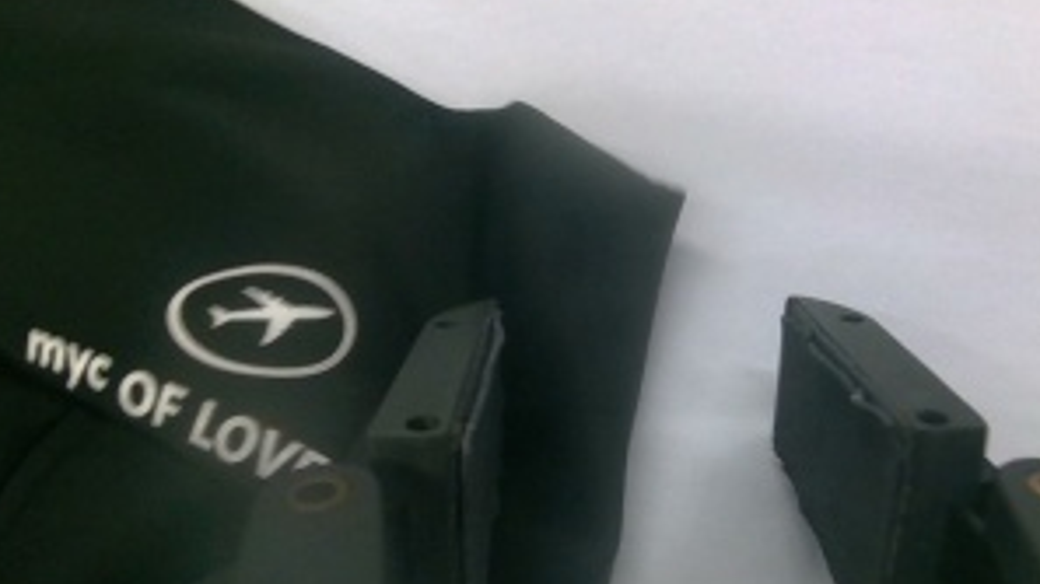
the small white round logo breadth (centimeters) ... 3.1
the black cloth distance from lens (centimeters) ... 14.8
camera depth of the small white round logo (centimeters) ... 11.9
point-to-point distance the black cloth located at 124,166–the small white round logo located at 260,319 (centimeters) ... 5.7
